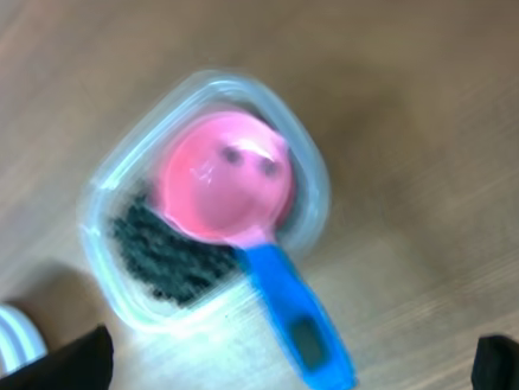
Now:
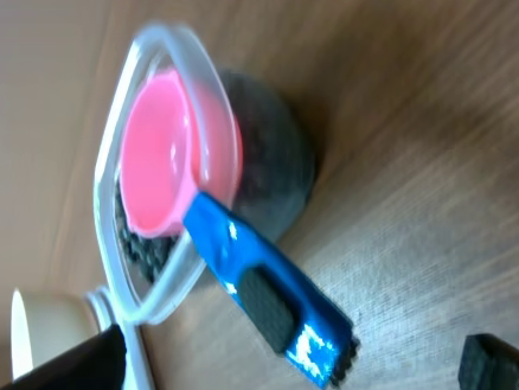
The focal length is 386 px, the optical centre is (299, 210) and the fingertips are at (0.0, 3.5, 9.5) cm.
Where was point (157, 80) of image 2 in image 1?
[244, 118]
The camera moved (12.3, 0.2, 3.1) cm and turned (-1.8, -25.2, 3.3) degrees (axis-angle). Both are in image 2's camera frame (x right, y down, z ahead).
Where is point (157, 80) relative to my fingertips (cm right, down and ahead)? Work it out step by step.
In image 1: (244, 118)
Lens distortion: small
Corrected for the turn = (244, 118) rotated by (1.8, 25.2, -3.3) degrees = (412, 100)
Shift in x = 412 - 157 = 255 px
Pixels from centre = 412 - 299 = 113 px
Depth = (focal length * move right - pixels from centre * move ahead) / shift = (386 * 12.3 - 113 * 3.1) / 255 = (4747.8 - 350.3) / 255 = 4397.5 / 255 = 17.2 cm
Right of the camera = (x - centre x) * depth / focal length = (157 - 299) * 17.2 / 386 = -6.3 cm
Down from the camera = (y - centre y) * depth / focal length = (80 - 210) * 17.2 / 386 = -5.8 cm
From the fingertips = (right, down, depth) - fingertips = (-6.3, -5.8, 17.2) - (0.0, 3.5, 9.5) = (-6.3, -9.3, 7.7) cm
Would closing now pinch that exact spot? no
